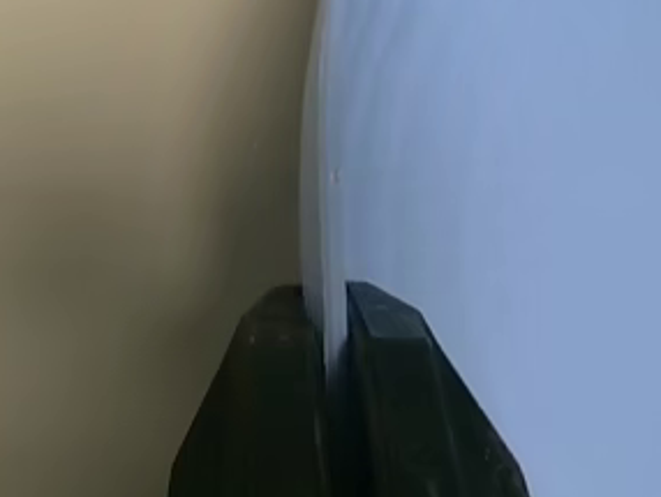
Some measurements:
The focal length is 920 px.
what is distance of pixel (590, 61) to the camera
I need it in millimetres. I'd say 158 mm.
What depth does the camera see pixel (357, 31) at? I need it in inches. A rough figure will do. Depth: 6 in.
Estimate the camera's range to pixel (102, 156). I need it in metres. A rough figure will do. 0.15 m, roughly.
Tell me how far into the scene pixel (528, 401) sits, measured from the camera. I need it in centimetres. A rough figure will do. Pixel (528, 401) sits about 15 cm away.
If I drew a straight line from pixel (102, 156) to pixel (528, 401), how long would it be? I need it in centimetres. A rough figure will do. Just about 8 cm.
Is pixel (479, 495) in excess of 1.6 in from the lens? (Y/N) Y
